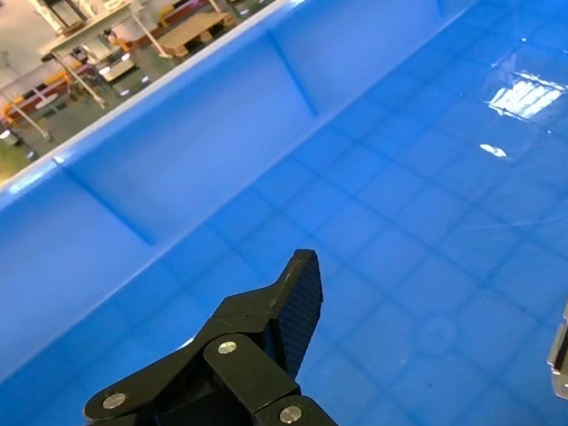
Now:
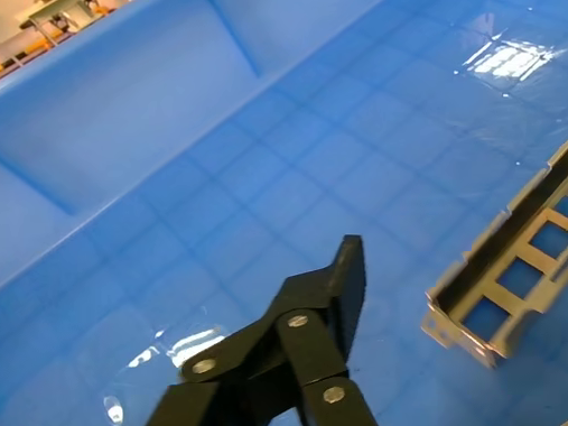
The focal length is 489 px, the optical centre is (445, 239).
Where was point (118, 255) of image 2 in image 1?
[194, 282]
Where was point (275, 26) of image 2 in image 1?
[330, 70]
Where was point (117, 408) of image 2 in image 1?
hidden
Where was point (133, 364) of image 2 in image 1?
hidden
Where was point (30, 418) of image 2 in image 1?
out of view
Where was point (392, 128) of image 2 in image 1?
[444, 163]
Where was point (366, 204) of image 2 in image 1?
[426, 233]
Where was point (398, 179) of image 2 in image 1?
[454, 211]
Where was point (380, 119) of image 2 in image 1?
[432, 154]
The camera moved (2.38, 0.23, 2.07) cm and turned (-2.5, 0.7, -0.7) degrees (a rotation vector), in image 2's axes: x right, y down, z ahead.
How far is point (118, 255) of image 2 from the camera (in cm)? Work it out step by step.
Same point in image 1: (194, 282)
Lens distortion: small
Corrected for the turn = (194, 282) rotated by (2.5, -0.7, 0.7) degrees = (187, 258)
Parallax in x = 187 - 118 = 69 px
Pixels from centre = 187 - 445 = -258 px
Depth = (focal length * move right - pixels from centre * move ahead) / parallax = (489 * 2.38 - (-258) * 2.07) / 69 = (1163.82 - (-534.06)) / 69 = 1697.88 / 69 = 24.6 cm
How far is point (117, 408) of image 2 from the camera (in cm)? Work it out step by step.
Same point in image 1: hidden, so can't triangulate
Estimated depth ~ 19.2 cm
